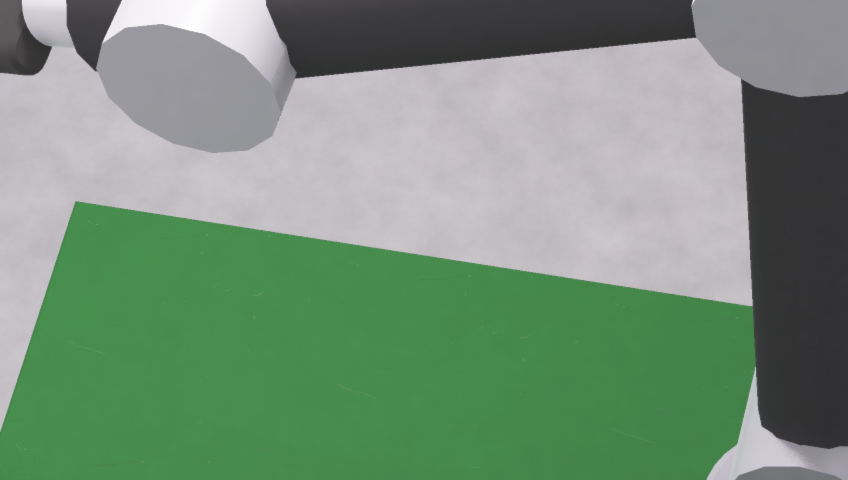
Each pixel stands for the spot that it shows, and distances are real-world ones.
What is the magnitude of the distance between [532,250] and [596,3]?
1383 mm

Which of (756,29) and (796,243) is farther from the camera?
(796,243)

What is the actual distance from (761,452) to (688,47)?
130.6 cm

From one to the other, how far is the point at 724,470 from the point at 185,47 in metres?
0.532

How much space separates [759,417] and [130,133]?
4.190 feet

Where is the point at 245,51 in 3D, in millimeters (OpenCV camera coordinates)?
(-80, -85, 1104)

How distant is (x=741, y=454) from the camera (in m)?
1.384

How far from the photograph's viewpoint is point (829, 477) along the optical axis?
1.348 meters

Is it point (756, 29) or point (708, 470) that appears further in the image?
point (708, 470)

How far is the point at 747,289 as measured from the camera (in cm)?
244.5

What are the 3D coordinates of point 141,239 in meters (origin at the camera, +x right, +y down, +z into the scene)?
(-0.188, 0.000, 1.628)

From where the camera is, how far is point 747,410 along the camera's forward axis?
1.413 metres

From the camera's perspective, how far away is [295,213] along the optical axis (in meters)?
2.490

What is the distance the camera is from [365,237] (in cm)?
247.4

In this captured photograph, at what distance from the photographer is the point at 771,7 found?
1.064 meters

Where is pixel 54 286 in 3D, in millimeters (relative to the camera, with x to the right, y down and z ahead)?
(-242, 30, 1604)

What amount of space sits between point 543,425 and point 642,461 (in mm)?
66

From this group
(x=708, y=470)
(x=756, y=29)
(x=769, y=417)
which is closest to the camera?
(x=756, y=29)

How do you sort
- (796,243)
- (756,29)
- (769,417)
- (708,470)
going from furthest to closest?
(708,470) → (769,417) → (796,243) → (756,29)

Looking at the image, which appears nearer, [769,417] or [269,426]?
[769,417]

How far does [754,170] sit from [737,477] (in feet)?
0.798

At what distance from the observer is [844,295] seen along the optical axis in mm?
1248

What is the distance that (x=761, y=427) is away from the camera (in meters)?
1.381
